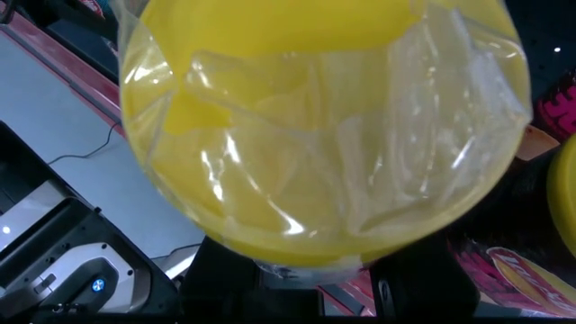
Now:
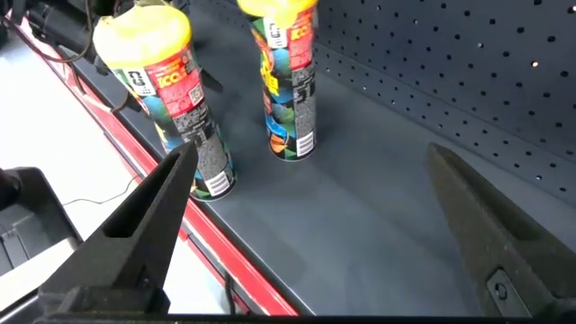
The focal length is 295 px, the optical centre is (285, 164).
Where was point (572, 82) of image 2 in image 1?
out of view
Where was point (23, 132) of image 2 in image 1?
out of view
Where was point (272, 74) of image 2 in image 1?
out of view
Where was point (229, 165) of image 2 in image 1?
hidden
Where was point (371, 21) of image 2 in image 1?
out of view
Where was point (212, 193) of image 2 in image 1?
hidden
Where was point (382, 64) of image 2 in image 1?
out of view
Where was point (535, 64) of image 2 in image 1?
out of view
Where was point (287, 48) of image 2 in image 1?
out of view
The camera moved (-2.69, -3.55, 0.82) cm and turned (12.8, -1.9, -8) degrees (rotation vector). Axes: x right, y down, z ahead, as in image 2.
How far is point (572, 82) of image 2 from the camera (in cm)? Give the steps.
Match in image 1: out of view, so can't triangulate
Estimated depth ≈ 26.8 cm
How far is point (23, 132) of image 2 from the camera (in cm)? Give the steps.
Match in image 1: out of view, so can't triangulate
Estimated depth ≈ 167.0 cm
